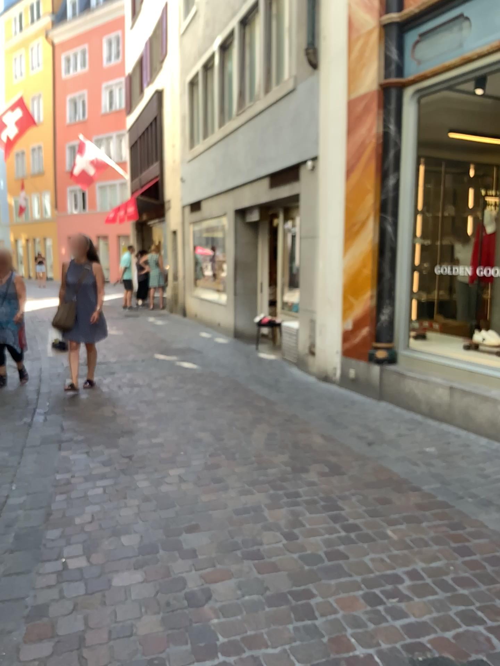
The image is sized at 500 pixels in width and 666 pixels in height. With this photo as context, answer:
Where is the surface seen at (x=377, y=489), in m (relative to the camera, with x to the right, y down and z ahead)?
(0.77, 0.96, 3.39)

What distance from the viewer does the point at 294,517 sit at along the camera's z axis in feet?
9.76

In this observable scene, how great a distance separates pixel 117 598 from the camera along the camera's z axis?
2.28 m

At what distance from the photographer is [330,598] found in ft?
7.44

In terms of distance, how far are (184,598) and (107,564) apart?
1.53 ft

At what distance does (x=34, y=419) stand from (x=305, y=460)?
2.47m

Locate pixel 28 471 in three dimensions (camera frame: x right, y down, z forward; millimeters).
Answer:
(-1468, 924, 3693)

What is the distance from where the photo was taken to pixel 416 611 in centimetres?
220

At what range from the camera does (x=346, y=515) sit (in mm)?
3018

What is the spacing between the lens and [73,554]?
8.65 ft

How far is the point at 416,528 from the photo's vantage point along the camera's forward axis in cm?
290

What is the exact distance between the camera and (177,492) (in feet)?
10.8

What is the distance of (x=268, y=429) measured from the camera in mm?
4566

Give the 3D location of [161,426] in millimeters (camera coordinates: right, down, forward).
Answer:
(-736, 786, 4594)

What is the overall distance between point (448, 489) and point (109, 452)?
7.48ft

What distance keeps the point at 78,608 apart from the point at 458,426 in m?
3.44

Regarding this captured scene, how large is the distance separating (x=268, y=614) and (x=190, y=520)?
0.87 metres
